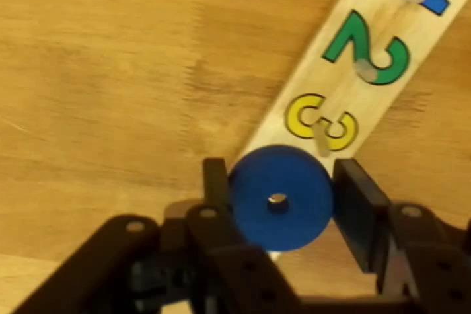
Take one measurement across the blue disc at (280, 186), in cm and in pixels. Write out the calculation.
True span ≈ 3.7 cm
Opposite edges: (275, 145), (288, 250)
Apparent span = √((288 − 275)² + (250 − 145)²) = 106 px
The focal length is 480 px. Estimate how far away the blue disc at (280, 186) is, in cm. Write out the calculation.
Depth = focal length × true span / apparent span = 480 × 3.7 / 106 = 16.8 cm
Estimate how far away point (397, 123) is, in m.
0.275
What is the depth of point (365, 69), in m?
0.258
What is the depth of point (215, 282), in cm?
9.8
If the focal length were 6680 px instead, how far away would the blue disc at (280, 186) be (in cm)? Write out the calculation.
Depth = focal length × true span / apparent span = 6680 × 3.7 / 106 = 233.2 cm
